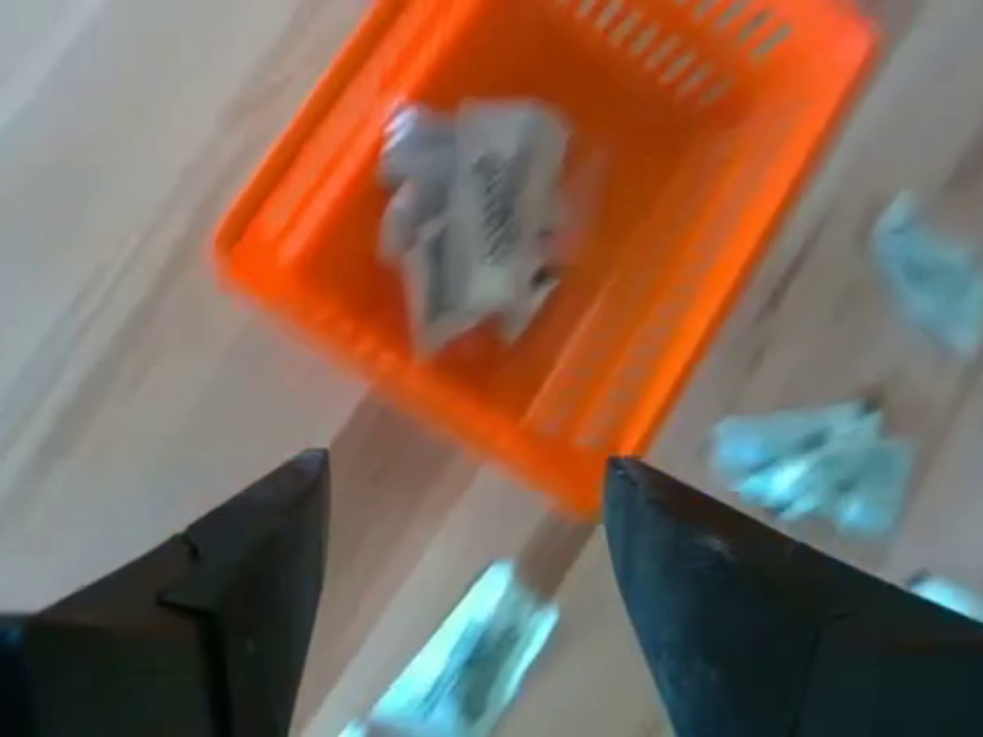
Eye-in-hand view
The gripper-frame move from the fingertips to the orange bin located at (695, 84) is 82mm right, 71mm up and 142mm forward.
